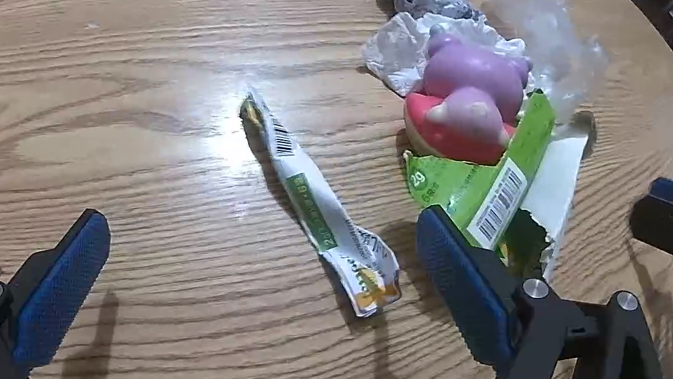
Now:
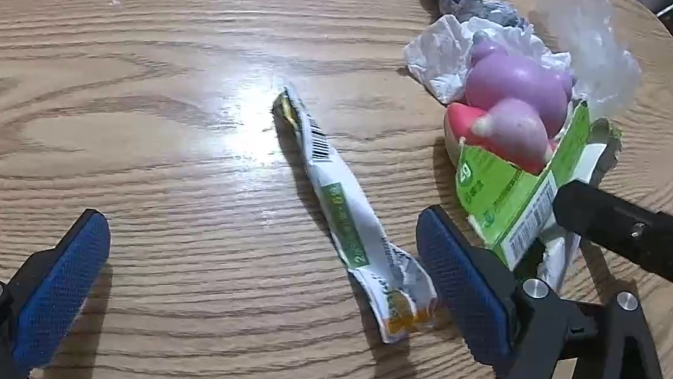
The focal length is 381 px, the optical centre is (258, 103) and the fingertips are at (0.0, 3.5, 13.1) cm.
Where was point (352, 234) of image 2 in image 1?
[319, 219]
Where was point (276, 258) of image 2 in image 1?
[251, 246]
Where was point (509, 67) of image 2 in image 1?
[463, 57]
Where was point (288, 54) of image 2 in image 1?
[252, 62]
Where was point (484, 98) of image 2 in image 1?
[440, 88]
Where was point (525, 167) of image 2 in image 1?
[483, 150]
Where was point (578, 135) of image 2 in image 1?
[539, 118]
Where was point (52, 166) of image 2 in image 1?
[45, 179]
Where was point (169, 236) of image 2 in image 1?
[154, 232]
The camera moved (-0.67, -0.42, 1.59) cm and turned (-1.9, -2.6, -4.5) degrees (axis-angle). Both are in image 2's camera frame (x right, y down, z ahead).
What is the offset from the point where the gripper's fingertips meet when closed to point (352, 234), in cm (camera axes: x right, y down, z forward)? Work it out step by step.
Same point in image 1: (319, 219)
Lens distortion: too large to triangulate
Depth ~ 12.9 cm
Right of the camera ~ 3.4 cm
Down from the camera ~ 4.7 cm
Offset = (right, down, depth) - fingertips = (3.4, 4.7, 12.9) - (0.0, 3.5, 13.1) = (3.4, 1.2, -0.2) cm
Would the fingertips close on that exact spot? maybe
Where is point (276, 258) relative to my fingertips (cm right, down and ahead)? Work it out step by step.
Same point in image 1: (251, 246)
Lens distortion: small
With the camera's turn undone = (251, 246) rotated by (1.9, 2.6, 4.5) degrees = (258, 231)
Parallax in y = 231 - 258 = -27 px
Pixels from centre = 231 - 103 = 128 px
Depth = (focal length * move down - pixels from centre * move ahead) / parallax = (381 * (-0.42) - 128 * 1.59) / (-27) = (-160.02 - 203.52) / (-27) = -363.54 / (-27) = 13.5 cm
Right of the camera ~ 0.7 cm
Down from the camera ~ 5.8 cm
Offset = (right, down, depth) - fingertips = (0.7, 5.8, 13.5) - (0.0, 3.5, 13.1) = (0.7, 2.3, 0.4) cm
Would the fingertips close on that exact spot? no
